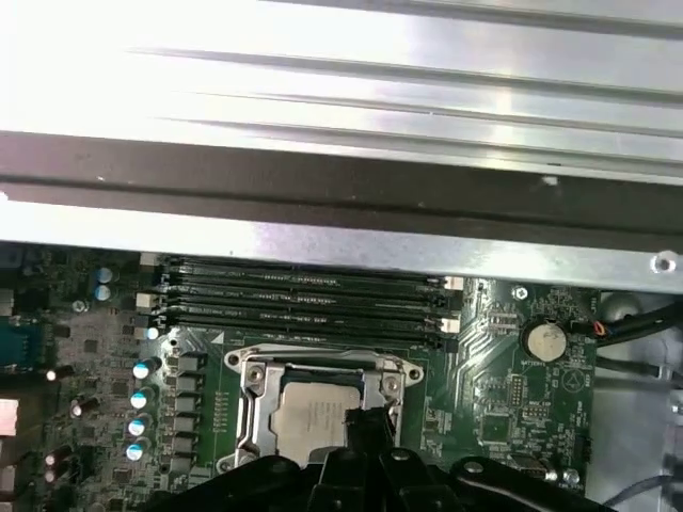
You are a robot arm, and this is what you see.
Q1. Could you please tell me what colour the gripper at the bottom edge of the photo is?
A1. It is black.

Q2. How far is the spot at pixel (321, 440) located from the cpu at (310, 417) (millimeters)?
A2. About 13mm.

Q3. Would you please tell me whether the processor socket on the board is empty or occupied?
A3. It is occupied.

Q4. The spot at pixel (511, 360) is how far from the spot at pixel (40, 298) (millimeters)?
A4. About 244mm.

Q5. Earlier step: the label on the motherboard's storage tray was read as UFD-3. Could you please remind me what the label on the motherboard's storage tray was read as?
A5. The label was read as UFD-3.

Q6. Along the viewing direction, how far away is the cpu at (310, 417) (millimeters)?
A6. About 212mm.

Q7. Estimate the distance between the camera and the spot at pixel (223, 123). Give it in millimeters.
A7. About 242mm.

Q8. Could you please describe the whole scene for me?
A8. The photo looks down on a green circuit board with long memory slots, a round coin-type battery and many small components. Shiny ridged metal runs across the upper part of the view. Dark cables are visible on the right, and part of a gripper reaches in from the bottom.

